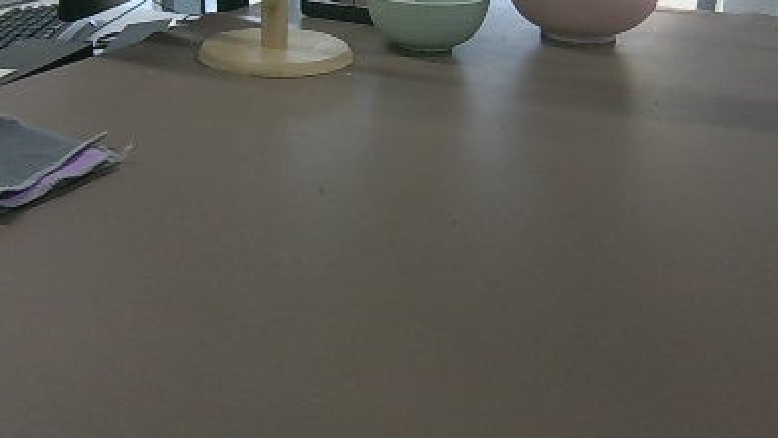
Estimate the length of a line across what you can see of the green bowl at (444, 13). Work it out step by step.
True size ≈ 11.7 cm
Edges: (371, 16), (485, 16)
Size in pixels = 485 - 371 = 114 px
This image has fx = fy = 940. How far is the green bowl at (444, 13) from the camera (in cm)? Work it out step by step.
Distance = focal length * true size / size in pixels = 940 * 11.7 / 114 = 96.5 cm
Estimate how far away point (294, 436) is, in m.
0.37
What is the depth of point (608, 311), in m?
0.48
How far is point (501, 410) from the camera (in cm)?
39.6
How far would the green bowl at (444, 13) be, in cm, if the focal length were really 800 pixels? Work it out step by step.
Distance = focal length * true size / size in pixels = 800 * 11.7 / 114 = 82.1 cm
